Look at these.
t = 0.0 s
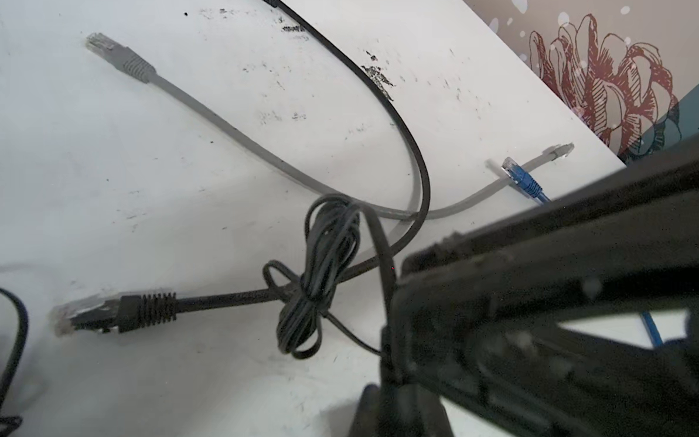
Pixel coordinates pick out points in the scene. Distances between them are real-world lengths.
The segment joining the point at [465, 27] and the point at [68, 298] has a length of 517 mm.
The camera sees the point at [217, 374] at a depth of 199 mm.
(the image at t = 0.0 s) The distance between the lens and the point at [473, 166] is 352 mm.
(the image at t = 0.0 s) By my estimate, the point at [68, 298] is 196 mm from the camera.
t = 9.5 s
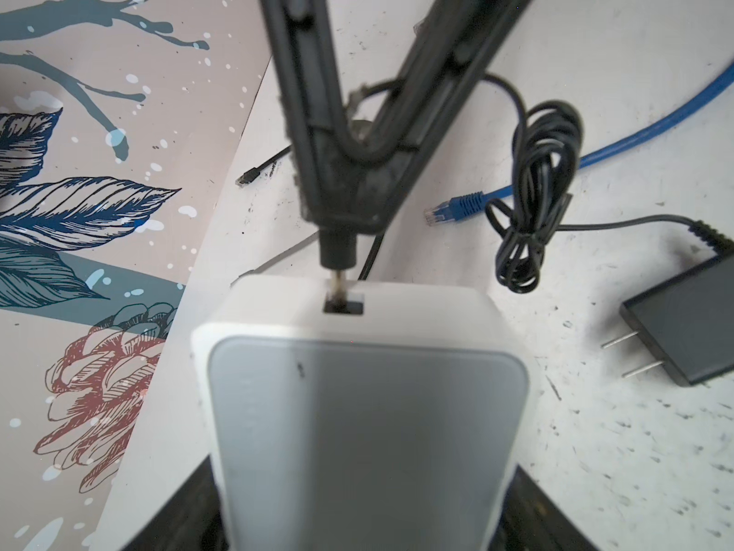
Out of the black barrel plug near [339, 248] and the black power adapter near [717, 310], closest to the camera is the black barrel plug.
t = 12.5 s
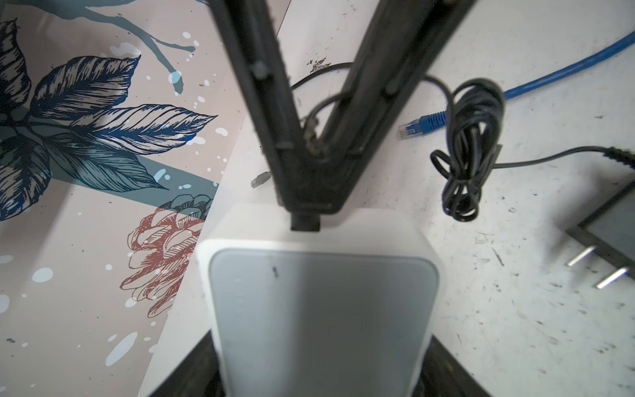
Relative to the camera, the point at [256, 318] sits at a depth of 68 mm.
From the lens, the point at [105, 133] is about 412 mm away.
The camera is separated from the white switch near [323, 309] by 67 mm.
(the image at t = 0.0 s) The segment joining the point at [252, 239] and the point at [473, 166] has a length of 211 mm.
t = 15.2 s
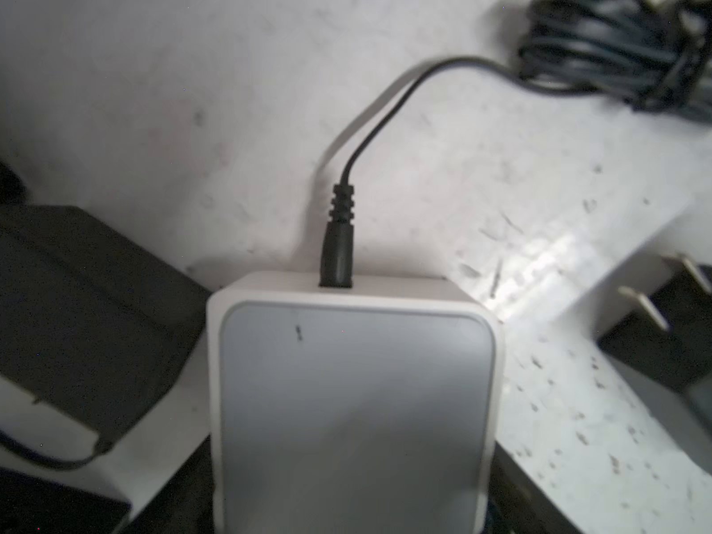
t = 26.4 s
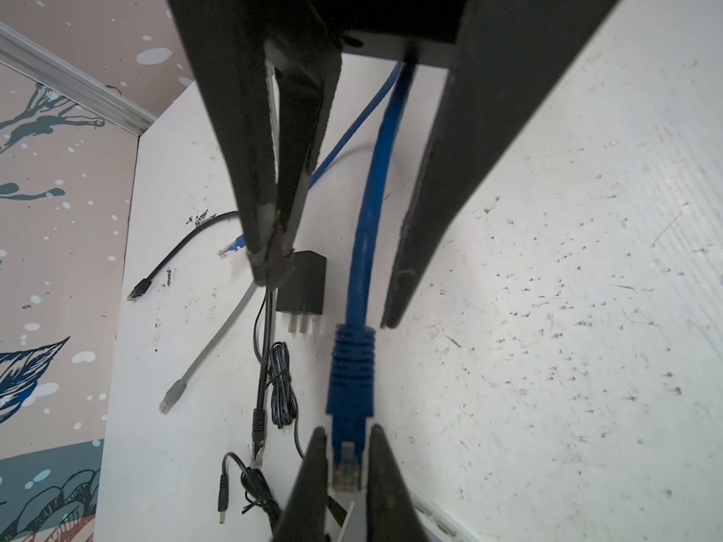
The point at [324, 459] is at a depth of 78 mm.
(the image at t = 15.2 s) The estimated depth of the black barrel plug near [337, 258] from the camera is 76 mm.
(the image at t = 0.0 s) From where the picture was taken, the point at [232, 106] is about 291 mm away.
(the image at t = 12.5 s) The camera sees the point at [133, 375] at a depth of 478 mm.
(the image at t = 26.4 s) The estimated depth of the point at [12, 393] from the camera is 382 mm.
